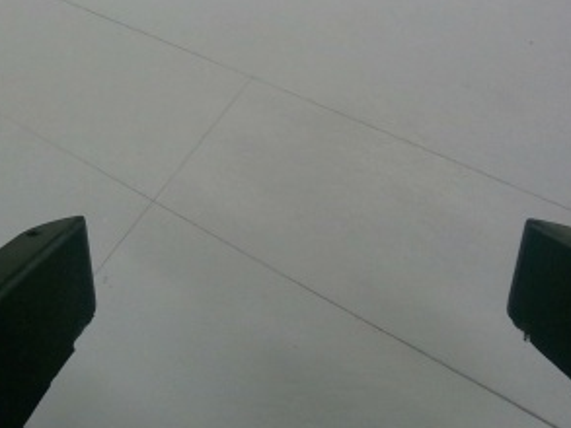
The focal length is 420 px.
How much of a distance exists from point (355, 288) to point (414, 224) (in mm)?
42

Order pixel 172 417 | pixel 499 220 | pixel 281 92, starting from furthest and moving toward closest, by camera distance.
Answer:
pixel 281 92, pixel 499 220, pixel 172 417

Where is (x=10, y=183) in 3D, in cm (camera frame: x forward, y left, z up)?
(21.6, 14.7, 1.6)

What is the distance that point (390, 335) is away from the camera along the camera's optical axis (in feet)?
0.589

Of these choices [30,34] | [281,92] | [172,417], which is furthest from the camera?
[30,34]

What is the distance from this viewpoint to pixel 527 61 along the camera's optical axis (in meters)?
0.241

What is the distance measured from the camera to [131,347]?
0.590ft

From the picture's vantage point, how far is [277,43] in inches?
9.98

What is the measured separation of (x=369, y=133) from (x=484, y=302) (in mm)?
98

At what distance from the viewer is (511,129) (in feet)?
0.728

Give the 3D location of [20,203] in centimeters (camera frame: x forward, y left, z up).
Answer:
(21.1, 13.8, 0.6)

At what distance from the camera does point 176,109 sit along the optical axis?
0.767 ft

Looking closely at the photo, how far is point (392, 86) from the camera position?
0.776ft

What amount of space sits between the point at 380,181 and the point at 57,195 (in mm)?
165

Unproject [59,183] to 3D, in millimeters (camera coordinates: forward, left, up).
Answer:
(215, 119, 16)

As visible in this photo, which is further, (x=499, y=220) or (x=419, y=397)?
(x=499, y=220)

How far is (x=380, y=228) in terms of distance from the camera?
20.0 centimetres

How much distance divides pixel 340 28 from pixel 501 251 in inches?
6.20

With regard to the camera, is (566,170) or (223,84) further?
(223,84)

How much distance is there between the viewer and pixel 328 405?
16.9cm

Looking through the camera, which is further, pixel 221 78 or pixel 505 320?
pixel 221 78

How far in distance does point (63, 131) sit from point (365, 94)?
0.558ft

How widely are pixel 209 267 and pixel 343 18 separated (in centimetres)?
17.5
